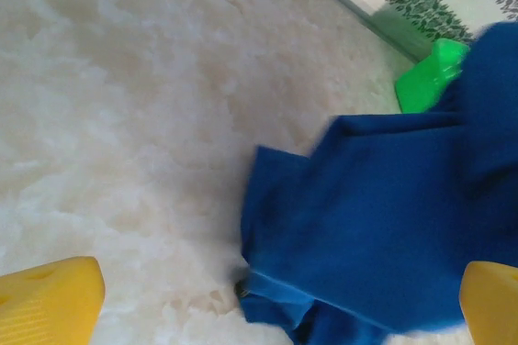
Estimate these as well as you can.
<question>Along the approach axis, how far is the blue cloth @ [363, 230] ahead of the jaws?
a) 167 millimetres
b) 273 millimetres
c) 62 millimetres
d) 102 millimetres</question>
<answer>d) 102 millimetres</answer>
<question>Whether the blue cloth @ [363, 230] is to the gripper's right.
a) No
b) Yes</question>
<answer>b) Yes</answer>
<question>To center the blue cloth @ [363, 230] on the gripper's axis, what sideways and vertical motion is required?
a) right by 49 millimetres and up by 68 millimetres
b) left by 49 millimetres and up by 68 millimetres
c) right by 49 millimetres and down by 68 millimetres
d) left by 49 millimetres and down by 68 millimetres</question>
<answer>c) right by 49 millimetres and down by 68 millimetres</answer>
